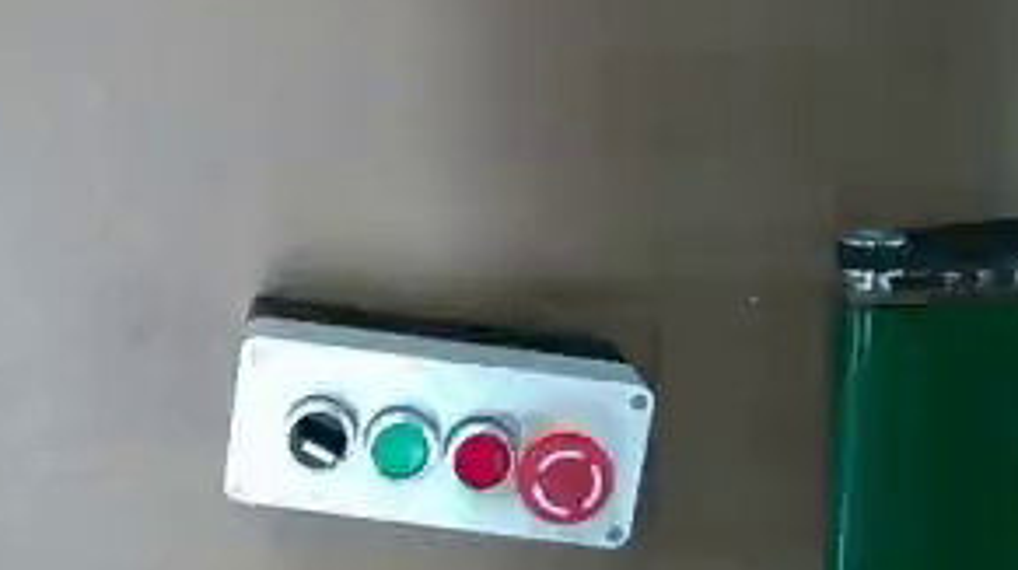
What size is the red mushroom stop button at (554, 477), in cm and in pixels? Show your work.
True size ≈ 3.8 cm
Edge pixels: (519, 477), (613, 477)
Apparent size = 613 − 519 = 94 px
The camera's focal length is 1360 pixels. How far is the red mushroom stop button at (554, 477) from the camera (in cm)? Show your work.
Depth = focal length × true size ÷ apparent size = 1360 × 3.8 ÷ 94 = 55.0 cm
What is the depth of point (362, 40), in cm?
59.8
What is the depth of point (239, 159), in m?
0.606
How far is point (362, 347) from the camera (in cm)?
55.5
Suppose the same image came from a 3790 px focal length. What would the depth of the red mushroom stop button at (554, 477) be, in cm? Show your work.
Depth = focal length × true size ÷ apparent size = 3790 × 3.8 ÷ 94 = 153.2 cm
